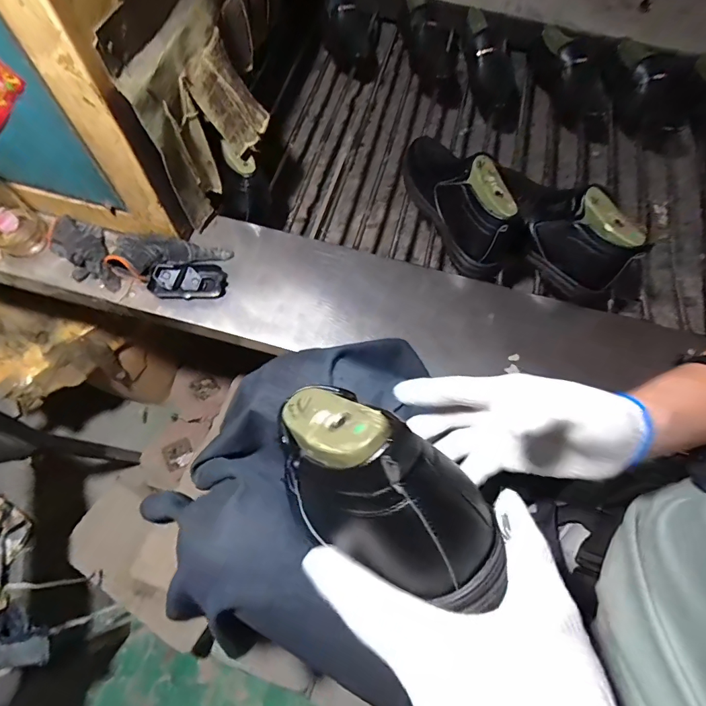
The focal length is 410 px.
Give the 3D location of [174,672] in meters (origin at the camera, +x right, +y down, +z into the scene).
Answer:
(-0.435, 0.780, 1.000)

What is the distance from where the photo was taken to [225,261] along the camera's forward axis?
0.676 meters

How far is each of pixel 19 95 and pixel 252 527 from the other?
0.552 m

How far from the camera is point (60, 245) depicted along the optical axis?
653 millimetres

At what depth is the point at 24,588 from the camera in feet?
2.329

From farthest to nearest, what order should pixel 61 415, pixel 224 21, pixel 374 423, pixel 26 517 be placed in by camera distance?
1. pixel 61 415
2. pixel 26 517
3. pixel 224 21
4. pixel 374 423

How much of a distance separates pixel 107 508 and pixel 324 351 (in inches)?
31.98

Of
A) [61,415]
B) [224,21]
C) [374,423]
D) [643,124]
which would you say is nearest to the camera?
[374,423]

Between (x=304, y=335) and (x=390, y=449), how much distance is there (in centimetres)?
43.8

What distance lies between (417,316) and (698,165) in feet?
2.879

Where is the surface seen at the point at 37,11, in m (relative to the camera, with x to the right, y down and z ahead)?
(-0.286, -0.310, 0.371)

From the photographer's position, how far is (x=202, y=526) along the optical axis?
39.8 cm

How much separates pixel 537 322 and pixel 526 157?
1.634ft

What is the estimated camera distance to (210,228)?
71.5cm

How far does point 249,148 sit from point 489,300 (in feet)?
1.481

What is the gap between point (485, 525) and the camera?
0.778 feet

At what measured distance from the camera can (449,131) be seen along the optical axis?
3.375 ft

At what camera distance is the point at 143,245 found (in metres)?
0.643

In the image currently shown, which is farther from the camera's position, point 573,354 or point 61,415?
point 61,415

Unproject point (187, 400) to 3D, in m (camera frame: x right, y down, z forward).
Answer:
(-0.510, 0.146, 1.261)

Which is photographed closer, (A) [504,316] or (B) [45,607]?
(A) [504,316]

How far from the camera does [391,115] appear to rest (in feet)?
3.401

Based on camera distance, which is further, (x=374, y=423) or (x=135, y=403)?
(x=135, y=403)
